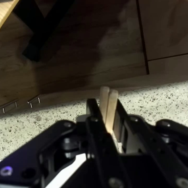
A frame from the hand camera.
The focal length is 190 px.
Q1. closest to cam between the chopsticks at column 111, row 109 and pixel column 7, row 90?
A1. The chopsticks at column 111, row 109

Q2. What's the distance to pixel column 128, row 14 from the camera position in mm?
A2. 1192 millimetres

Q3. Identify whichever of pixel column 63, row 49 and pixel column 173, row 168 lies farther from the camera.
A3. Pixel column 63, row 49

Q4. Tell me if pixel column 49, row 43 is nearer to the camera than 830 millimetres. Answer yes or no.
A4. No

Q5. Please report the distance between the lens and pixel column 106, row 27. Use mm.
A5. 1185 millimetres

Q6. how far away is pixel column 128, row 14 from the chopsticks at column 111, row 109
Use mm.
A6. 1163 millimetres

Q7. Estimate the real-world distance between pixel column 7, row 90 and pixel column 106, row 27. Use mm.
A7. 736 millimetres

